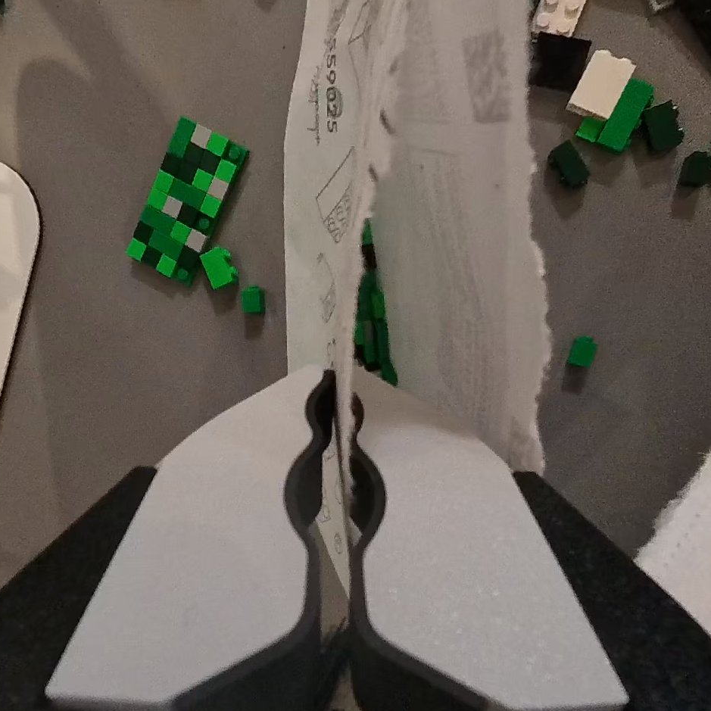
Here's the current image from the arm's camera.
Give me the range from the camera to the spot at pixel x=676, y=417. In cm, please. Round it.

25 cm.

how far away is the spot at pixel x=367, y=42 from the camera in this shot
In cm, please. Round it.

13 cm.

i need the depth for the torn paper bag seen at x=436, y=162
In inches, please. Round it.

4 in.

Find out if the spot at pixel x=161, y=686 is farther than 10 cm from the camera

No.

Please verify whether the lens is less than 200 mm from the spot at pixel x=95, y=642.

Yes.

